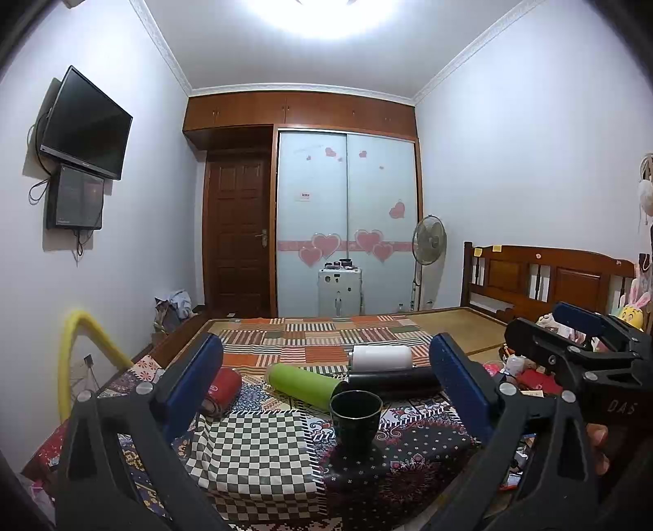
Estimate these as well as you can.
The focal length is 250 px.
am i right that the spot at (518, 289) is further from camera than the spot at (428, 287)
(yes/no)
No
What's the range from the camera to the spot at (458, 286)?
It's about 1.92 m away.
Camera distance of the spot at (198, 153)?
I'd say 2.63 m.
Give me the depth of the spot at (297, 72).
Looks like 1.93 m.
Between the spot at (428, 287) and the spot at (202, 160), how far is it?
roughly 3.02 m
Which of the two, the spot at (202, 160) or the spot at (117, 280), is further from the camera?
The spot at (202, 160) is further.
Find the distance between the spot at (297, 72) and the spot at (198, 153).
That's roughly 1.57 m.
